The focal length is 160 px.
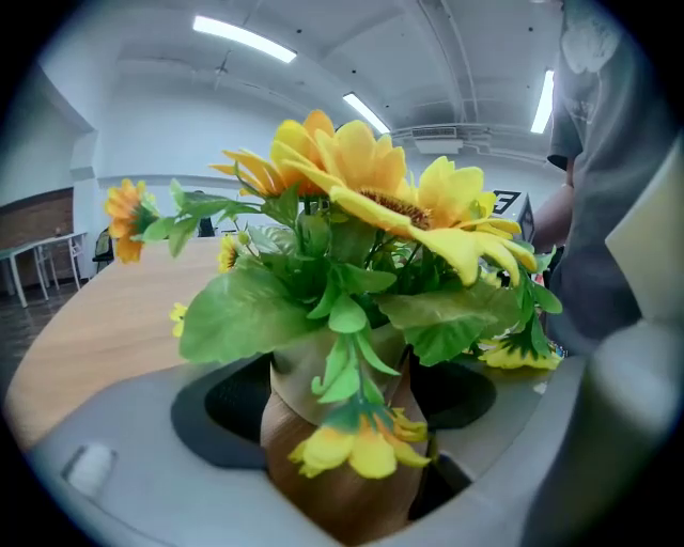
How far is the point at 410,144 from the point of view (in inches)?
132.62

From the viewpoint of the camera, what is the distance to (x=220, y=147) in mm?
1882

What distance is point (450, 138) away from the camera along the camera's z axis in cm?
220.2

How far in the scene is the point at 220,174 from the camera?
2079 mm

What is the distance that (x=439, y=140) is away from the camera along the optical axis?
2357 millimetres

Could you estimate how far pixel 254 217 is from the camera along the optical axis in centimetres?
276.1

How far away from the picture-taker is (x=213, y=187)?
2.095 m

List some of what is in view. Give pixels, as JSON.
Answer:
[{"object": "brown wood-look pot", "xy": [343, 482]}]
